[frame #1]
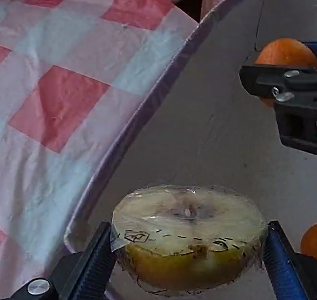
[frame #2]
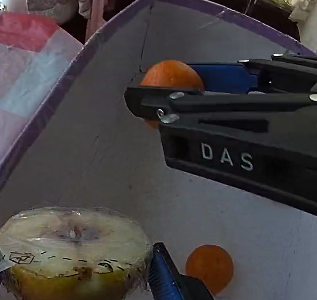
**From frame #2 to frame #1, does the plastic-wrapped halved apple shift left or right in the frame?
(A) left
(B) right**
B

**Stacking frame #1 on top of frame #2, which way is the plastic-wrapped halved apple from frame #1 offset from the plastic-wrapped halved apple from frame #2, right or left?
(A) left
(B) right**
B

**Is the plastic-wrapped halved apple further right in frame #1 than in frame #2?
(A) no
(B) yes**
B

